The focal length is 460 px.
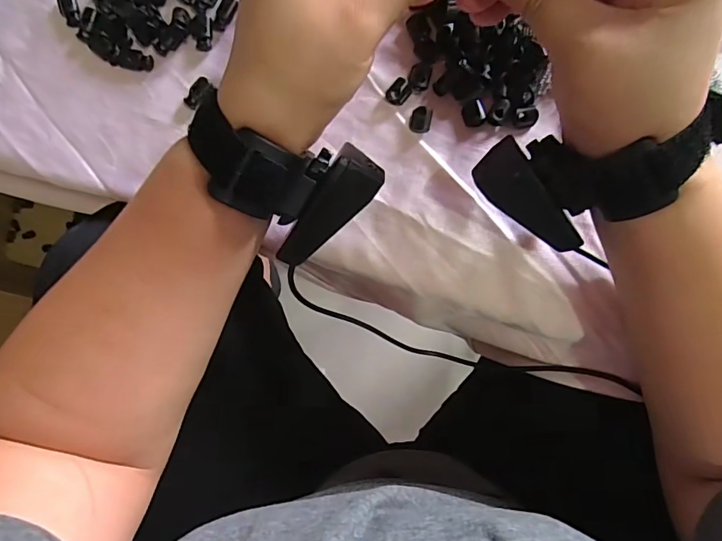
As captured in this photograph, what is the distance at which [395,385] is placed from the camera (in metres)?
0.78

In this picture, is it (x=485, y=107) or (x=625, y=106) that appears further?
(x=485, y=107)

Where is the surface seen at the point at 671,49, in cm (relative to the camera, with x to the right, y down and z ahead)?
(11.8, -8.4, 17.6)

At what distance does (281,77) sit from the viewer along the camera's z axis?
7.48 inches

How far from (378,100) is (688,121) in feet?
0.56

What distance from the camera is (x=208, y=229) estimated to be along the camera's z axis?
21.4 cm

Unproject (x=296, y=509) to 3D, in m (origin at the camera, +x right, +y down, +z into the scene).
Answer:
(-0.033, 0.124, 0.242)

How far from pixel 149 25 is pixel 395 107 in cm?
16.5

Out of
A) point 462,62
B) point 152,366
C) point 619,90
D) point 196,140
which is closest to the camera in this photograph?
point 619,90

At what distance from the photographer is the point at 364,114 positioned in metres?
0.30

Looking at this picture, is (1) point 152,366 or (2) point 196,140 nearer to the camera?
(2) point 196,140

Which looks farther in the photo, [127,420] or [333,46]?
[127,420]

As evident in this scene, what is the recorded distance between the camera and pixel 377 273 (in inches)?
12.06

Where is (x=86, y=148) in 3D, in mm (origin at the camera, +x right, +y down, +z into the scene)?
(-183, -82, 310)

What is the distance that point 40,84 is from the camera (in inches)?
12.18

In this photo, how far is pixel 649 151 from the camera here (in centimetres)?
19.5

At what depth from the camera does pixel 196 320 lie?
0.787ft

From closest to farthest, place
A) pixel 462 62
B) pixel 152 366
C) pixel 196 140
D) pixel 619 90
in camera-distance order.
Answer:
1. pixel 619 90
2. pixel 196 140
3. pixel 152 366
4. pixel 462 62

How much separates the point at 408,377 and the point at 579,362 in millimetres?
476

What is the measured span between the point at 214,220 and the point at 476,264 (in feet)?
0.54

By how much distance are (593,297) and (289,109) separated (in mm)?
218

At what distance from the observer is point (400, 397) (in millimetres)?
770

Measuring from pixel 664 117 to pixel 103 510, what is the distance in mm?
313
